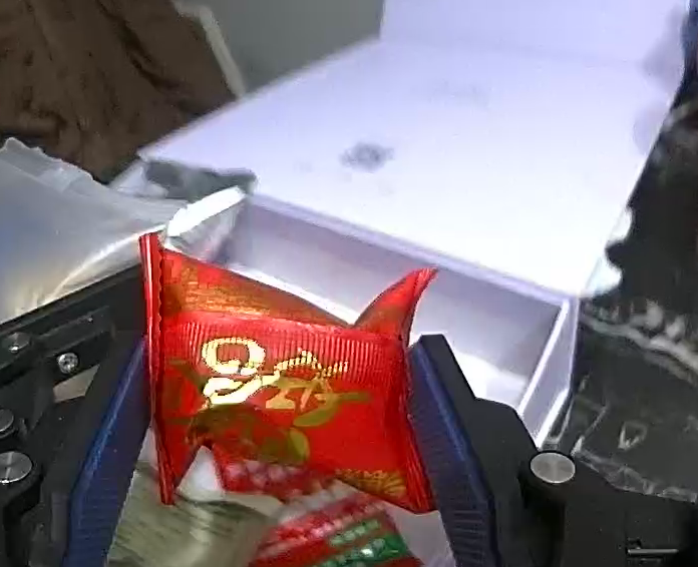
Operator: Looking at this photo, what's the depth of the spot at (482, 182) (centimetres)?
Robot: roughly 24.0 cm
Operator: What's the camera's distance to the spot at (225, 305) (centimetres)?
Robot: roughly 10.7 cm
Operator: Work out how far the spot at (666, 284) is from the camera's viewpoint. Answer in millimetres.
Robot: roughly 246 mm
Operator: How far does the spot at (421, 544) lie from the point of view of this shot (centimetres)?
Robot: roughly 19.9 cm
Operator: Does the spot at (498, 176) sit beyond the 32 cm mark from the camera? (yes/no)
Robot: no
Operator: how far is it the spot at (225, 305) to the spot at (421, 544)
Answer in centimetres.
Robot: roughly 13.5 cm
